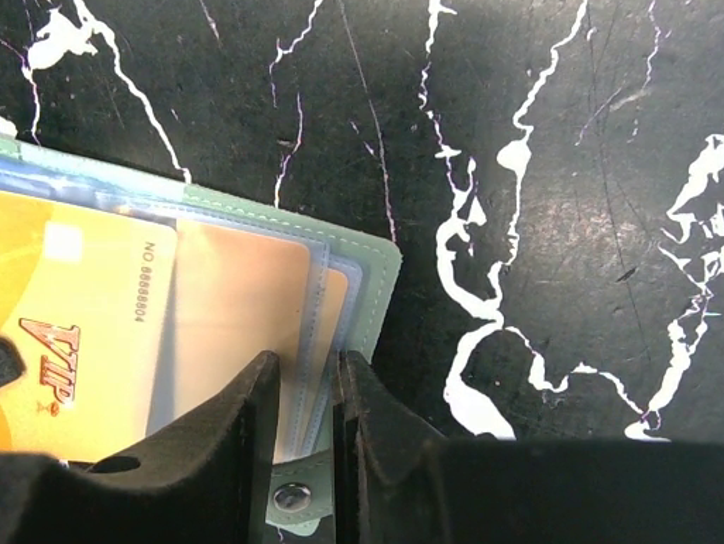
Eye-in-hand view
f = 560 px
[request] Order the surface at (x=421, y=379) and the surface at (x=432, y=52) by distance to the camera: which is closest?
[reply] The surface at (x=432, y=52).
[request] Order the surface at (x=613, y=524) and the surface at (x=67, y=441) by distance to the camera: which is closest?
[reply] The surface at (x=613, y=524).
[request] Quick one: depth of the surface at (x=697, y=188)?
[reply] 13cm.
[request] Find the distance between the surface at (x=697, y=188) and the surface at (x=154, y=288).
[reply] 13cm.
